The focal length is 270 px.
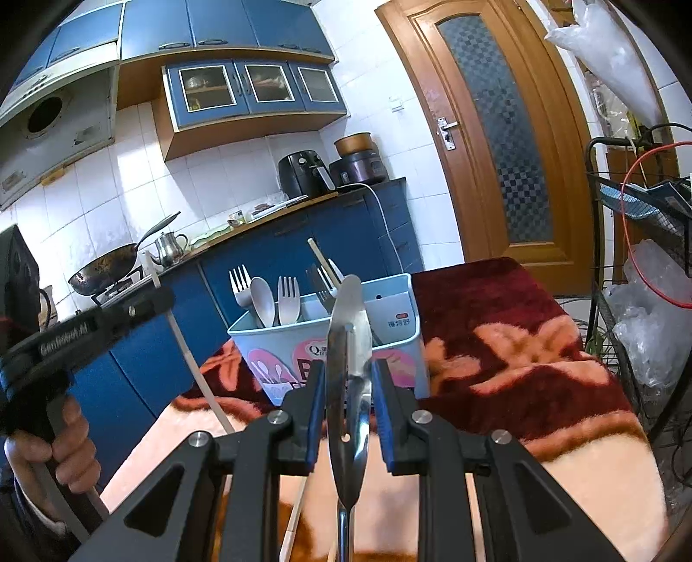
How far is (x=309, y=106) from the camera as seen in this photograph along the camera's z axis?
118.8 cm

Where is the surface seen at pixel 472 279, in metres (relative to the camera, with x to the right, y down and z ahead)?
(0.215, -0.036, 0.416)

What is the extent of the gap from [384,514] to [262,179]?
157.6cm

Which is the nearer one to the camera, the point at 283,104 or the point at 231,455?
the point at 231,455

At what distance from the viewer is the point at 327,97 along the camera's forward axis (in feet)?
4.187

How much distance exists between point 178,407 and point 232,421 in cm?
13.9

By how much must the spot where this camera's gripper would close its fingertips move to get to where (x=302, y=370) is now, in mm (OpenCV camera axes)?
(-44, 31, 117)

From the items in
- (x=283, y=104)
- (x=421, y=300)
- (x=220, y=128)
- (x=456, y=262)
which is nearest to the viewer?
(x=421, y=300)

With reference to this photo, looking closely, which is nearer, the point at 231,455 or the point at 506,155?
the point at 231,455

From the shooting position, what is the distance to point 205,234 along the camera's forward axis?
109.4cm

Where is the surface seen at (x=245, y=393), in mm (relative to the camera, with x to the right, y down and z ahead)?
(-147, 136, 349)

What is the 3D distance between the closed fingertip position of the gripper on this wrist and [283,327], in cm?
11.3

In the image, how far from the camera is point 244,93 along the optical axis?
2.990 feet

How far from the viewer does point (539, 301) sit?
28.7 centimetres

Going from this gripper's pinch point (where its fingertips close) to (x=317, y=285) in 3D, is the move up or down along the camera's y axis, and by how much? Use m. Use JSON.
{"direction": "up", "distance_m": 0.052}

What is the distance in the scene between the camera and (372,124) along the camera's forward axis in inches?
54.35

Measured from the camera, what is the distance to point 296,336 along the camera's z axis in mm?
228

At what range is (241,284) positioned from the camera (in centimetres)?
31.1

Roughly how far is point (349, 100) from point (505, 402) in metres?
1.809

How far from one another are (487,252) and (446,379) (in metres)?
1.264

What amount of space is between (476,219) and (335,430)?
140.6 cm

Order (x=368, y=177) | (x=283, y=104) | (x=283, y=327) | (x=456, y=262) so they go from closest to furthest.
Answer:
(x=283, y=327) → (x=283, y=104) → (x=368, y=177) → (x=456, y=262)

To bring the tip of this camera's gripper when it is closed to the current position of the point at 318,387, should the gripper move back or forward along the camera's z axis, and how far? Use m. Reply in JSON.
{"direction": "back", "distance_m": 0.031}

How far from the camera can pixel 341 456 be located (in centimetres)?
9.5

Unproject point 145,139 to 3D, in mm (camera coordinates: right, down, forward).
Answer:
(-1006, -807, 852)

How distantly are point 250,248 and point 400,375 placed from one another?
754mm
